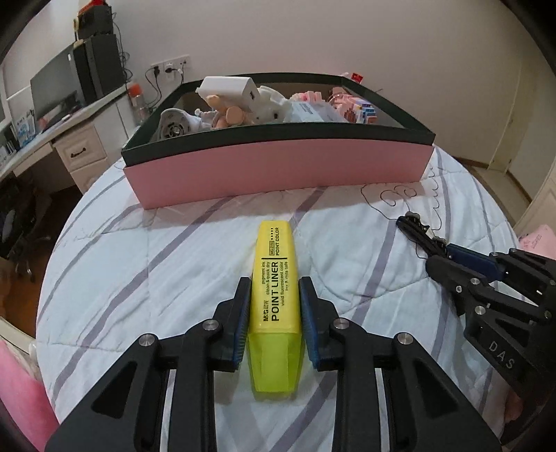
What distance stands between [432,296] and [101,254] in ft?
0.798

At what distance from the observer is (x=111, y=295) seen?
107 mm

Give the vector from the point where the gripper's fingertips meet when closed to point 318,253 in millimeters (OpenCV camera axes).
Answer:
(30, -19, 3)

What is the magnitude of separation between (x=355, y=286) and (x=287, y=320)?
50mm

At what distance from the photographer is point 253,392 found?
8.1 cm

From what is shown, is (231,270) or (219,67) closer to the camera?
(231,270)

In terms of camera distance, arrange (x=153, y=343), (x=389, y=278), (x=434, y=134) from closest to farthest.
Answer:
(x=153, y=343), (x=389, y=278), (x=434, y=134)

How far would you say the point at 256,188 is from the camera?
167mm

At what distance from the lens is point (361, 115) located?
19.5 centimetres

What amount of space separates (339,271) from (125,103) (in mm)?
1286

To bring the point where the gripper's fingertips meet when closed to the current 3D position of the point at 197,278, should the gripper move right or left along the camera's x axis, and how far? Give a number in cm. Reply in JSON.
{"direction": "left", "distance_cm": 4.5}

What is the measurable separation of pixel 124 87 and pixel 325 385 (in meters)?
1.375

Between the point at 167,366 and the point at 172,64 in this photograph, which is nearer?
the point at 167,366

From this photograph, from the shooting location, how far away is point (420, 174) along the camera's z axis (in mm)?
179

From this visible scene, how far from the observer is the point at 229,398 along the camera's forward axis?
7.8cm

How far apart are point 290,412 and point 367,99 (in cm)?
34.2

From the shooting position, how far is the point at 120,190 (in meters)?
0.176

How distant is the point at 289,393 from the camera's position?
8.1cm

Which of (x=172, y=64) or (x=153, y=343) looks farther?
(x=172, y=64)

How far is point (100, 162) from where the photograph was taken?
72.1 cm

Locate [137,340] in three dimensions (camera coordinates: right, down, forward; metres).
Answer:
(-0.052, 0.043, 0.062)

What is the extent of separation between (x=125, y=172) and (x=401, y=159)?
0.233 meters

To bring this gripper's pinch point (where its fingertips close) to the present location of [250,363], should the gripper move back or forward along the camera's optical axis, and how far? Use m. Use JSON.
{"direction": "back", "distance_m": 0.041}

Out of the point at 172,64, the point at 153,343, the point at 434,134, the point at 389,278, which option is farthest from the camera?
the point at 172,64

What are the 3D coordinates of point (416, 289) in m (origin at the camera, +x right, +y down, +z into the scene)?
(0.095, 0.040, 0.114)

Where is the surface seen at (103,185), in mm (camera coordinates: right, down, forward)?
(-192, -49, 183)

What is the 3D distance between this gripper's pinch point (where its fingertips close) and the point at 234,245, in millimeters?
35
